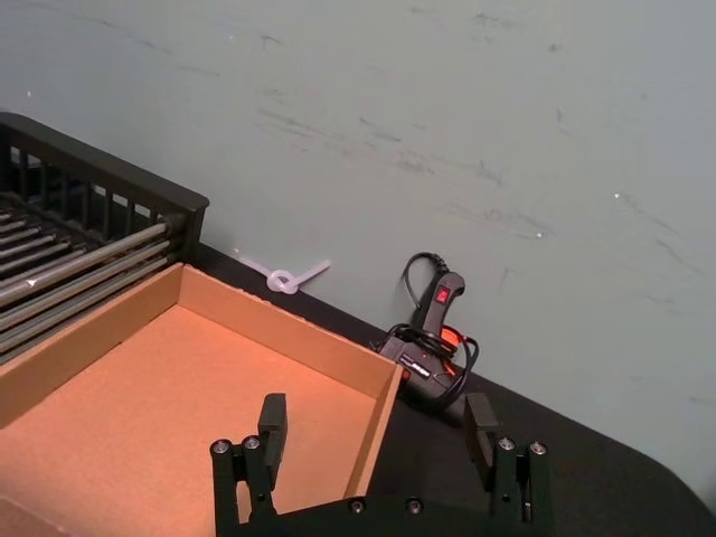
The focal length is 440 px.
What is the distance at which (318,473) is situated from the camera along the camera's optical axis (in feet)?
0.91

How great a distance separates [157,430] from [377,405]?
0.15 metres

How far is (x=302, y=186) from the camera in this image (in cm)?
41.0

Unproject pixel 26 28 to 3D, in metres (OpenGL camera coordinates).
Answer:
(-0.344, 0.254, -0.451)

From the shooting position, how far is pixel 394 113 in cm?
35.9

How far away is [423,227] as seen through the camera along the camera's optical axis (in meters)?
0.39

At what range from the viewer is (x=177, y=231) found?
0.34 meters

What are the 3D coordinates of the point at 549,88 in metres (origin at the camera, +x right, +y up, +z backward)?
(0.138, 0.135, -0.318)

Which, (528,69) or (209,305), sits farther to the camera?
(209,305)

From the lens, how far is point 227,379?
0.32 meters

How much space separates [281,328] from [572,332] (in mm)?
248

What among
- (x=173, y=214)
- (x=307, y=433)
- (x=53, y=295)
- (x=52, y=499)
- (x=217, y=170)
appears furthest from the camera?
(x=217, y=170)

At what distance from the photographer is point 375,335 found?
1.406 feet

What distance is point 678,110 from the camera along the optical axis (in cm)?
29.8

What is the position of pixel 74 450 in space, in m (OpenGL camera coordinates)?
(-0.159, -0.097, -0.242)

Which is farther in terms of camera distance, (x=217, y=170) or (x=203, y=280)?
(x=217, y=170)

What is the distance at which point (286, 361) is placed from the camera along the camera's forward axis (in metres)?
0.36

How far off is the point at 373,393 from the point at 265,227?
0.646 feet

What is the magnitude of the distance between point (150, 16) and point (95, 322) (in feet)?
0.96

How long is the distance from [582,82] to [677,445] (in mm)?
323

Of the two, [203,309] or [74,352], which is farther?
[203,309]

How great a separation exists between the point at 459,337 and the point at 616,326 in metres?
0.13

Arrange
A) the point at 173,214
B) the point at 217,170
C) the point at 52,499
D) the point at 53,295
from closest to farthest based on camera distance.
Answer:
1. the point at 52,499
2. the point at 53,295
3. the point at 173,214
4. the point at 217,170
